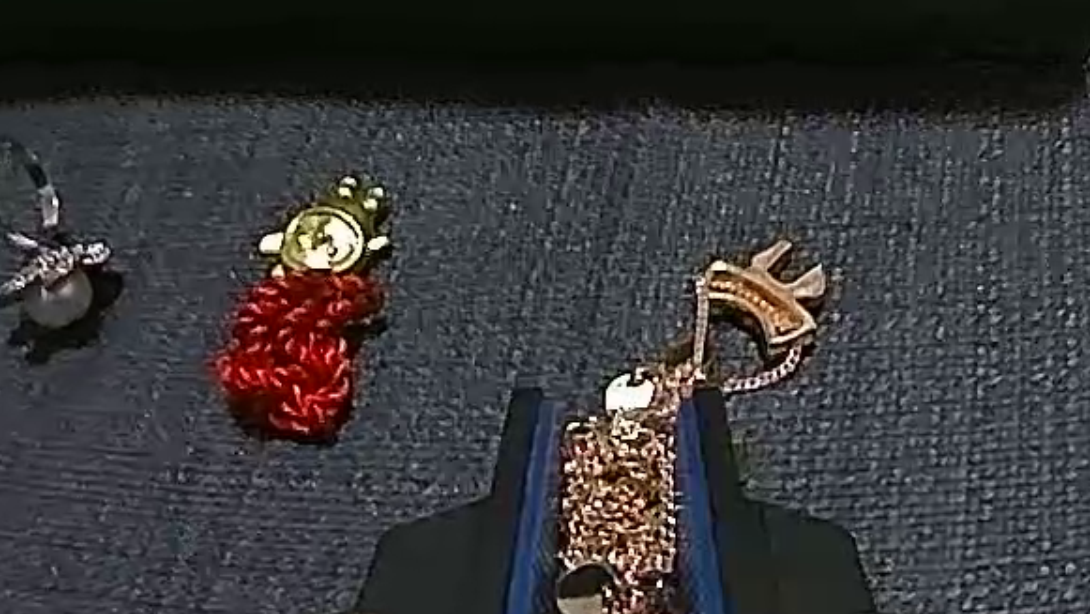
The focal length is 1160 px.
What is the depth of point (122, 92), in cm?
19.3
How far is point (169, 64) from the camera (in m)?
0.195
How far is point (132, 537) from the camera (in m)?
0.138
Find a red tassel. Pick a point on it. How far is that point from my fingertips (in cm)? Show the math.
Where the fingertips would meet: at (628, 459), depth: about 12.9 cm
Red tassel: at (289, 357), depth: about 14.5 cm
Ahead = object depth - fingertip depth = 14.5 - 12.9 = 1.6 cm
Right of the fingertips: about -4.4 cm
Down from the fingertips: about -0.8 cm
Straight-line distance = sqrt(ahead^2 + right^2 + down^2) = sqrt(1.6^2 + (-4.4)^2 + (-0.8)^2) = 4.7 cm
